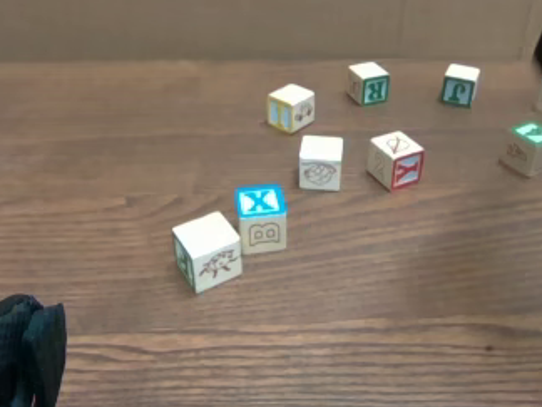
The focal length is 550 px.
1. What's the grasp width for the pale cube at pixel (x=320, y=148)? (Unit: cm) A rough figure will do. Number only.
3
